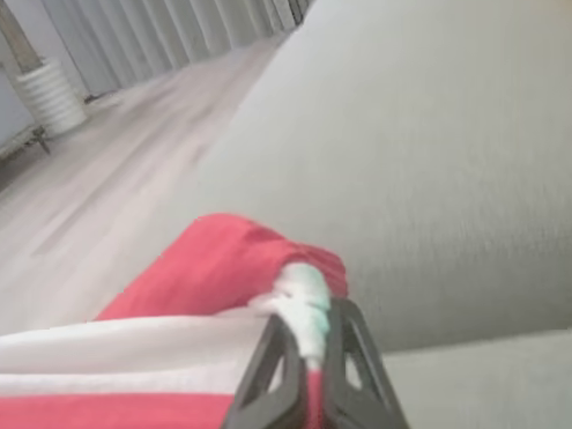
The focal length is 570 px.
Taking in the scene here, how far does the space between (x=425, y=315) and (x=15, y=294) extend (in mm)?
1458

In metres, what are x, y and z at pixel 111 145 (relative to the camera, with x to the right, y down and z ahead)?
(-0.808, -0.317, 2.721)

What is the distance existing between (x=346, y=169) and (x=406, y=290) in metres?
0.154

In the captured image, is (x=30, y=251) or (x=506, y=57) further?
(x=30, y=251)

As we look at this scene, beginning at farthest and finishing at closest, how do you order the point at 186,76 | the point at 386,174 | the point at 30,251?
1. the point at 186,76
2. the point at 30,251
3. the point at 386,174

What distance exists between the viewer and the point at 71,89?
337.9 centimetres

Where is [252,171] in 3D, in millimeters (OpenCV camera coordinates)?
(-35, -45, 617)

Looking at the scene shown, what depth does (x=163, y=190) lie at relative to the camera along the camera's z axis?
1.865 meters

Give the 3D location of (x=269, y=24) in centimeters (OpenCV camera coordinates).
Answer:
(-9.5, -115.9, 363.9)

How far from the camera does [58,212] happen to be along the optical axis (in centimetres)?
210.7

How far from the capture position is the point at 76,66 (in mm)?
4056

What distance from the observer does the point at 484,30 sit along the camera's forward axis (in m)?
0.747

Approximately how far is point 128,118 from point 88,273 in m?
1.746

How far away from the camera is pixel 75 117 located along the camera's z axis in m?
3.377

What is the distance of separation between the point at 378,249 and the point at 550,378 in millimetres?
207

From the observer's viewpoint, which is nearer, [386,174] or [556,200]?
[556,200]

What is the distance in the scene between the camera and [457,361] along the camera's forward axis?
0.910 feet

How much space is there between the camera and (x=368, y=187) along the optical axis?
0.494m

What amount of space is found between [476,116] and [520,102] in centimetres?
4.2

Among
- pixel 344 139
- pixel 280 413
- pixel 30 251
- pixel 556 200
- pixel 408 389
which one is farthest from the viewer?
pixel 30 251

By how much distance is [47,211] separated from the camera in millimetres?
2154

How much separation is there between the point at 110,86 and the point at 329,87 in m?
3.620

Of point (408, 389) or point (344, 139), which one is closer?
point (408, 389)
